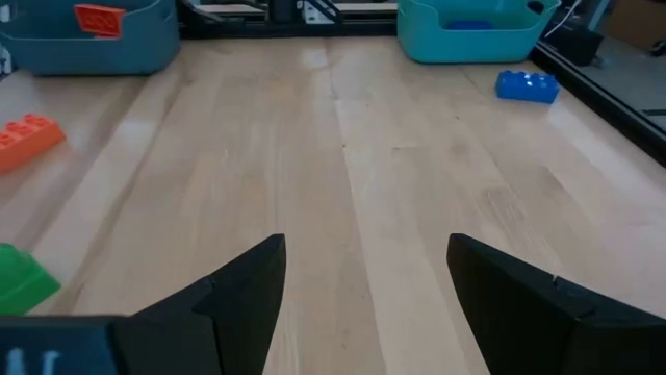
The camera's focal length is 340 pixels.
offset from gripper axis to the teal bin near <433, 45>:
11.7 centimeters to the right / 7.9 centimeters up.
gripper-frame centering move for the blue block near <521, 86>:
20.4 centimeters to the right / 3.2 centimeters up.
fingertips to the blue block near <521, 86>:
37.1 centimeters.
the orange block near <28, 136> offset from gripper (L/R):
28.4 centimeters to the left.
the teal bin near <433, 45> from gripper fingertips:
40.6 centimeters.
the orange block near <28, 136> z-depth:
29.7 centimeters.
